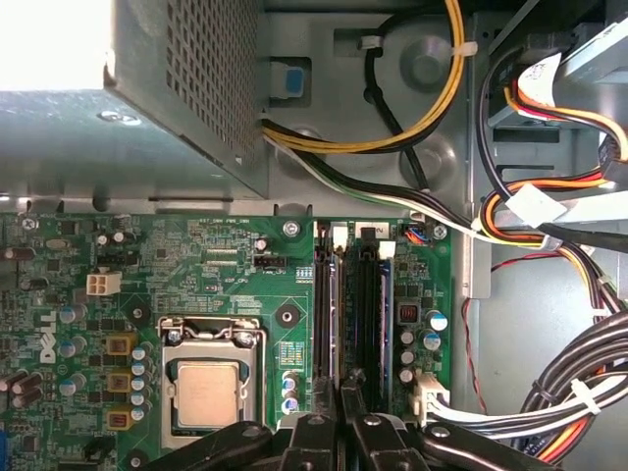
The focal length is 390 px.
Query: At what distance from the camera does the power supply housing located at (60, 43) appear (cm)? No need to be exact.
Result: Approximately 5 cm
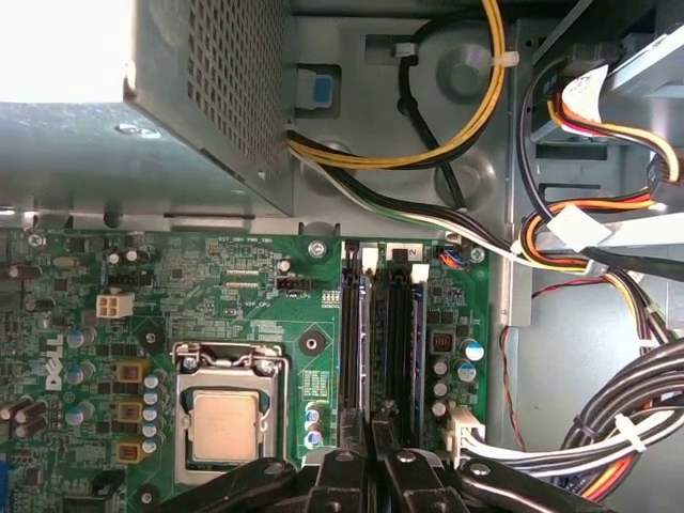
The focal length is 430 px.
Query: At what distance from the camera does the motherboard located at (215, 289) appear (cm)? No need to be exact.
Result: Approximately 20 cm
